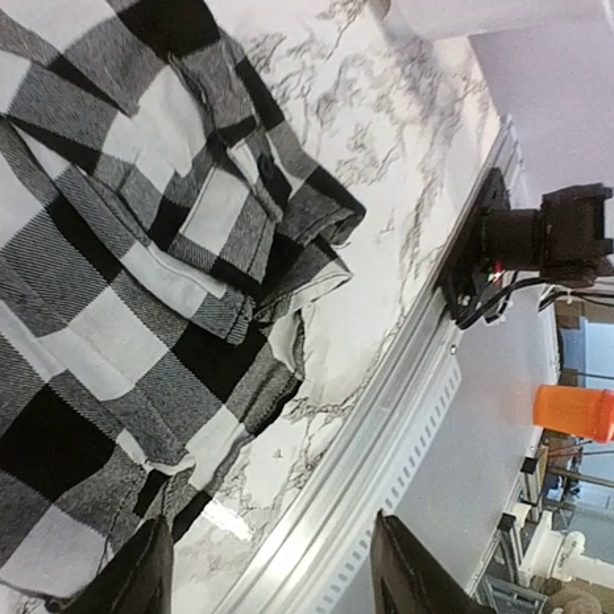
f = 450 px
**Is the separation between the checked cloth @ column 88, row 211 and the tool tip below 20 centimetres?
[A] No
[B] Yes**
B

